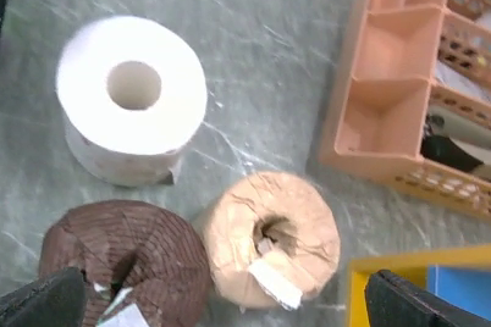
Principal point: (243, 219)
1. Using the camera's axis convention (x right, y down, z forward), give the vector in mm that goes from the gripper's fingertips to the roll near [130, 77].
(-84, -126, 218)
